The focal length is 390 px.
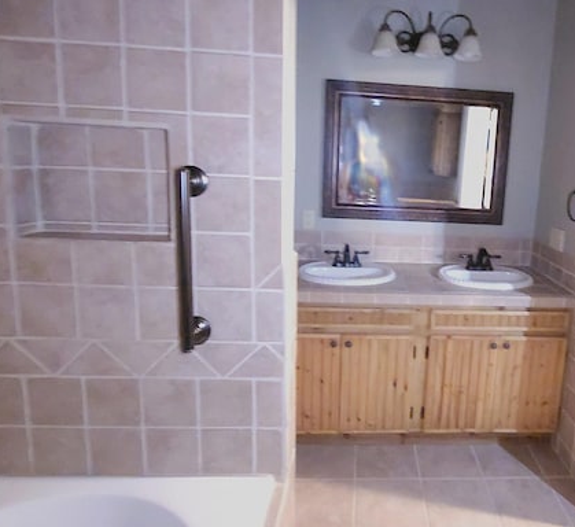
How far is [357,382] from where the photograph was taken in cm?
194

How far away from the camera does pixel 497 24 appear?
192 centimetres

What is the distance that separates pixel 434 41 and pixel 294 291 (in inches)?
61.1

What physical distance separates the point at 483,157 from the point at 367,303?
3.59ft

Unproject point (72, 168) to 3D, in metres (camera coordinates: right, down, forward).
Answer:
(-0.55, -0.25, 1.00)

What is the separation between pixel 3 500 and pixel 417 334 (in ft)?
5.21

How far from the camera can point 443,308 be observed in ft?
5.99

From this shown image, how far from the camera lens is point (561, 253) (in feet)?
6.23

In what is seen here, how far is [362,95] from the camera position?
201 centimetres

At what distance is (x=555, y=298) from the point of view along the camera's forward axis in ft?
5.89

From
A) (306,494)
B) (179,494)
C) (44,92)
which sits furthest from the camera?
(306,494)

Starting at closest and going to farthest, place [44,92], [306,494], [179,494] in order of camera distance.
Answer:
[44,92] < [179,494] < [306,494]

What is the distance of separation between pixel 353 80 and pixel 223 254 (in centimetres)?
147

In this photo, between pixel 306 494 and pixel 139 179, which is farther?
pixel 306 494

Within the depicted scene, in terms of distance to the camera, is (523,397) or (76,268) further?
(523,397)

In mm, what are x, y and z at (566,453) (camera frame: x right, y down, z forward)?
(1343, 900, 1924)

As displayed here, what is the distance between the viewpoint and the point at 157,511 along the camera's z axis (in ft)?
3.59

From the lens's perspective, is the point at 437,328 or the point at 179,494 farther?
the point at 437,328

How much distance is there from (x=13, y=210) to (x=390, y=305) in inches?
58.2

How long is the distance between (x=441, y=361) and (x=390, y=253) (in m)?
0.64

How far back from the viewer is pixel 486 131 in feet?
6.75

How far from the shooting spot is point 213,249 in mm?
1013

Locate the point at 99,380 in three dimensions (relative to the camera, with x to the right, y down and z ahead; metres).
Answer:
(-0.51, 0.31, 1.10)
